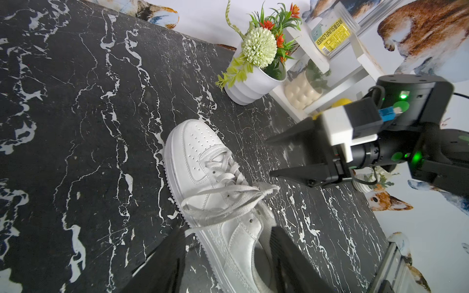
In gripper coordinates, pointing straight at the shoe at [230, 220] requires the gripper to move down.
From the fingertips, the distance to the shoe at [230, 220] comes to 4.4 in.
